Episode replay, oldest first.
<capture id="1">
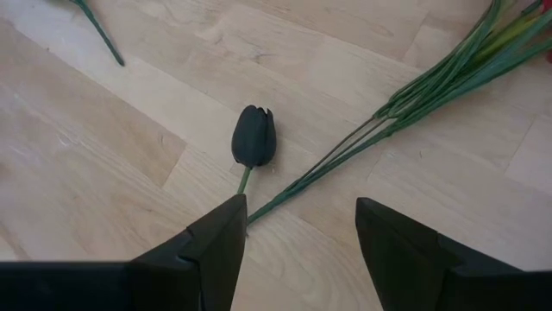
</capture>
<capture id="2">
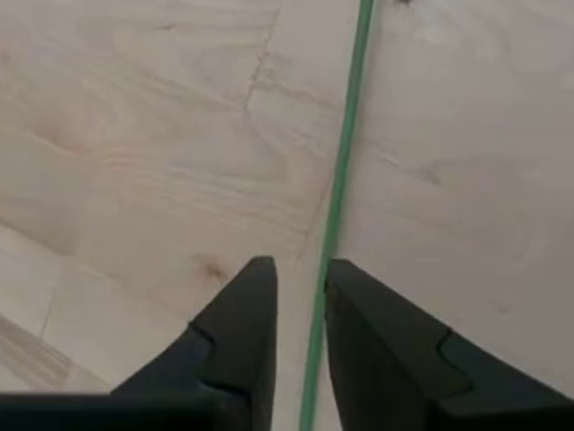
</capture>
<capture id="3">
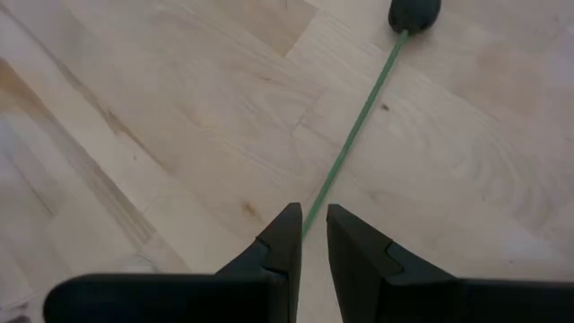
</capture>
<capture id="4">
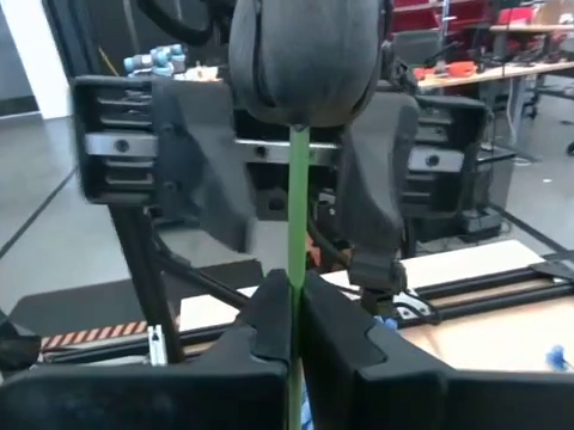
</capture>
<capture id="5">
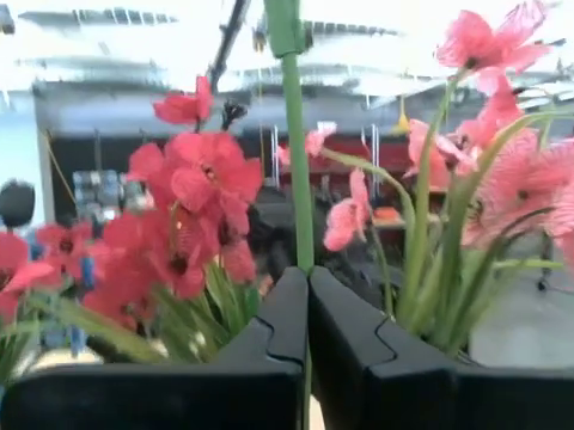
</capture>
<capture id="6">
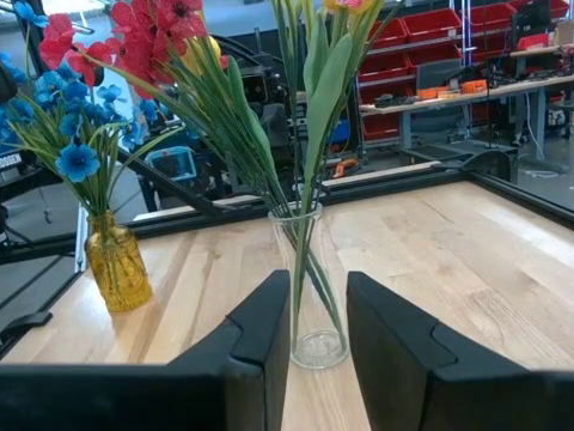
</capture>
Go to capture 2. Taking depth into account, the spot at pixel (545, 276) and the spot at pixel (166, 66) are 0.17 m apart.
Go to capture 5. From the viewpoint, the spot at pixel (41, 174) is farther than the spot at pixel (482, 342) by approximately 1.52 m.
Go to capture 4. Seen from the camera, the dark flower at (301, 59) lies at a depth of 0.08 m.
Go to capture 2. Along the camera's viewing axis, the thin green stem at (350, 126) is 0.22 m out.
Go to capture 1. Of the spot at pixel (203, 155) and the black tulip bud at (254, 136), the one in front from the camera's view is the black tulip bud at (254, 136).
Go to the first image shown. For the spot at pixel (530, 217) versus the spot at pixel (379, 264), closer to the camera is the spot at pixel (379, 264).
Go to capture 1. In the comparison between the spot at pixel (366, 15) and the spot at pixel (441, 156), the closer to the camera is the spot at pixel (441, 156).
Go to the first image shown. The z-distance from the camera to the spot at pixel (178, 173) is 0.25 m.
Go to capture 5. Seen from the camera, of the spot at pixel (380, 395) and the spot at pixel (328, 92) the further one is the spot at pixel (328, 92).
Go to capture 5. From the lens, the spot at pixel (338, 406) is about 0.07 m away.
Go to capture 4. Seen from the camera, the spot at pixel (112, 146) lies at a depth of 0.16 m.
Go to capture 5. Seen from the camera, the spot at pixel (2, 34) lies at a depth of 3.62 m.
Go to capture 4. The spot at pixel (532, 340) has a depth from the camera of 0.64 m.
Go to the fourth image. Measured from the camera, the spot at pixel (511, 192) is 2.59 m away.
